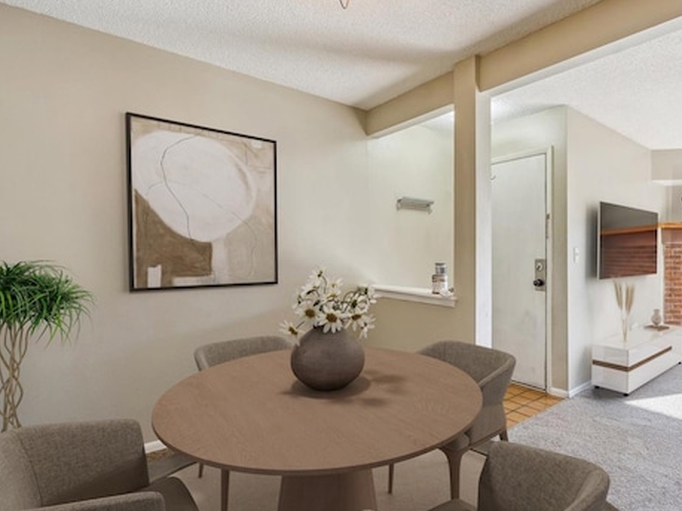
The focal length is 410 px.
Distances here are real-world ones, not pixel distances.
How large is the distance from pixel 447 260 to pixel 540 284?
3.57 feet

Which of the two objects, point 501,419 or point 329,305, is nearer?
point 329,305

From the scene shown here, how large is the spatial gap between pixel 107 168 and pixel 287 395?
1881 millimetres

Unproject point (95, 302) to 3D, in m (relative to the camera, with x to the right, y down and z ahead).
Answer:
(-1.38, 0.27, 2.50)

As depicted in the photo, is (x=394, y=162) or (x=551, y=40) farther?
(x=394, y=162)

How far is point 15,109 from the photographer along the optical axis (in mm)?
2293

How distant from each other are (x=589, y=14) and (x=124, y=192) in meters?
2.77

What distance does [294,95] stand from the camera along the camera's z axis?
10.7 feet

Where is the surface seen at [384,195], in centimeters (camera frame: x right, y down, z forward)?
(42, -57, 384)

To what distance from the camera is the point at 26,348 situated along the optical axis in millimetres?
2203

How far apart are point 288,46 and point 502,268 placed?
263 centimetres

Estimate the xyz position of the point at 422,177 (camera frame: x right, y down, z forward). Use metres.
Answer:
(0.84, -0.79, 4.11)

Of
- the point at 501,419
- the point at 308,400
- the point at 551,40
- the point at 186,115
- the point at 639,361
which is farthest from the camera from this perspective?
the point at 639,361

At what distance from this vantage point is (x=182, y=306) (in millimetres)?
2773

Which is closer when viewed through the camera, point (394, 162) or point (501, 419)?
point (501, 419)

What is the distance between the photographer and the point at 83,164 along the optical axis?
2.46 m

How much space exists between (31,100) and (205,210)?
102 cm

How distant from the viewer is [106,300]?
2.53 m

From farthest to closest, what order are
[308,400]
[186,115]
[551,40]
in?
[186,115] > [551,40] > [308,400]

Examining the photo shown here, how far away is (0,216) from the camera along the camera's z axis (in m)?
2.26

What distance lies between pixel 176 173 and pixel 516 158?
2844mm

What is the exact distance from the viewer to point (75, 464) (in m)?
1.28

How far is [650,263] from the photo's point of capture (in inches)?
156
